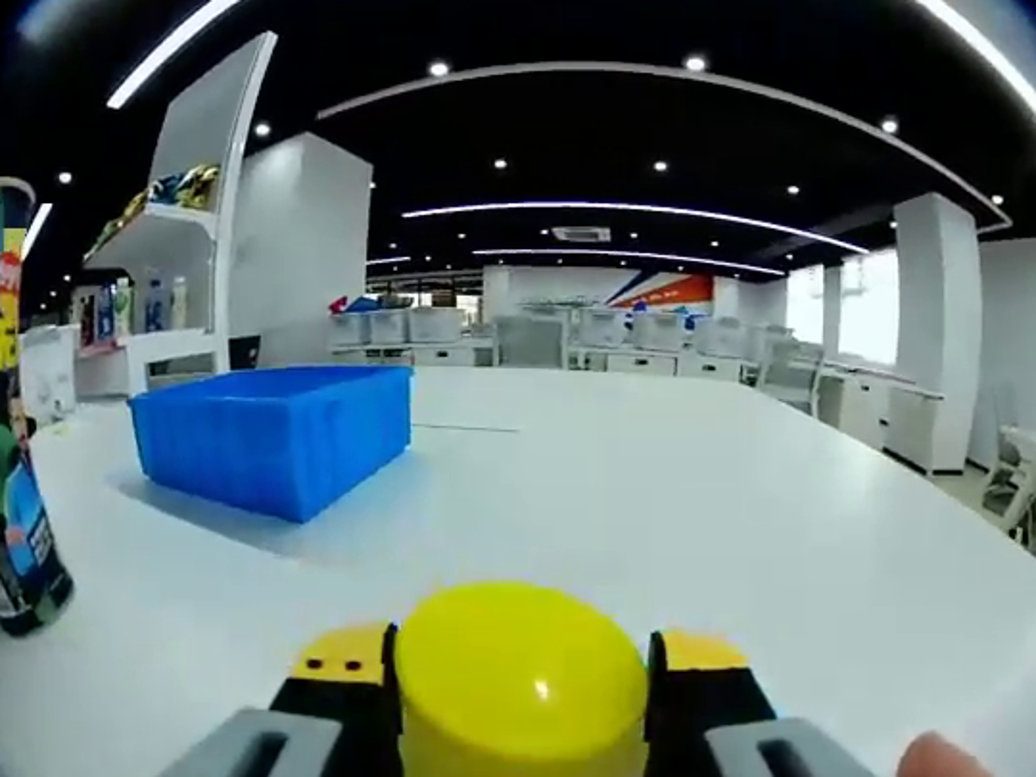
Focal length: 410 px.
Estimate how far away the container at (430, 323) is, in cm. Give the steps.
Physical size ≈ 36.4 cm
Edge pixels: (409, 325), (463, 325)
Size in the image = 463 - 409 = 54 px
Depth = focal length · physical size / size in the image = 410 · 36.4 / 54 = 276.4 cm
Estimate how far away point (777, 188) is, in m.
3.281
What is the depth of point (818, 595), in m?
0.144
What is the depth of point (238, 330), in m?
2.533
